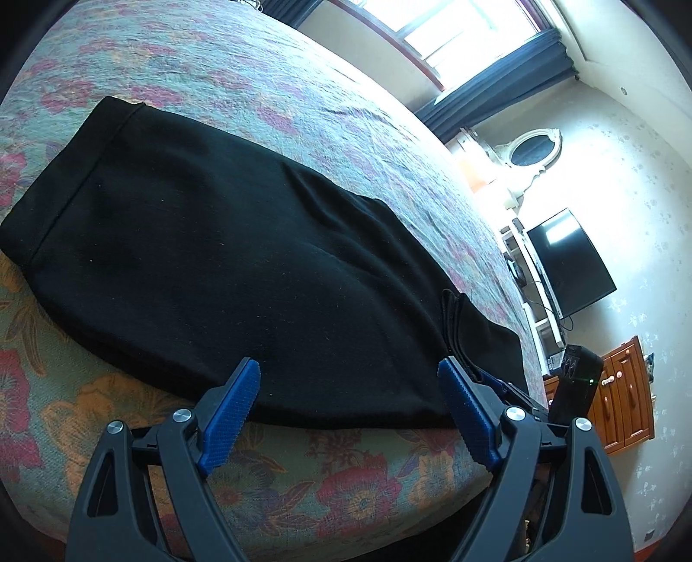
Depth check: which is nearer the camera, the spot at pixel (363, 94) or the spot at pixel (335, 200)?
spot at pixel (335, 200)

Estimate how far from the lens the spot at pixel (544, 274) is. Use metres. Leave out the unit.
1.57

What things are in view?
A black garment, a floral bedspread, gripper fingers, a dark screen, an oval mirror, a wooden cabinet, a window and dark curtains.

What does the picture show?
A two-fingered gripper with blue pads reaches toward a black garment laid out on a floral-covered bed in a bright room.

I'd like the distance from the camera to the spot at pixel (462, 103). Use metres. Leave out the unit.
2.25

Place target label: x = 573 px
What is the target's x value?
573 px

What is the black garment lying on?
The floral bedspread

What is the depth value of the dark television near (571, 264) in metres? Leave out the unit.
1.39

